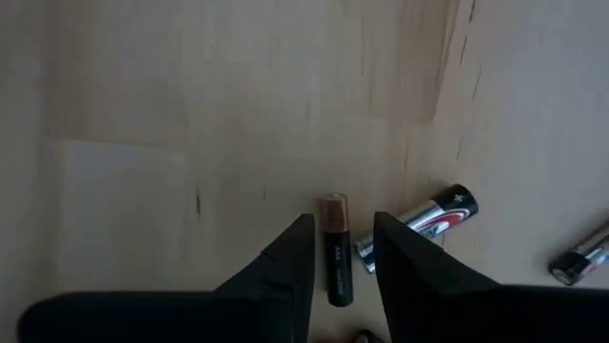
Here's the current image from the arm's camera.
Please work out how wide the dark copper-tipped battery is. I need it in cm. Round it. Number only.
1
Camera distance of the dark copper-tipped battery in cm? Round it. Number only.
12
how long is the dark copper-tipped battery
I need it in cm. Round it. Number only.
4
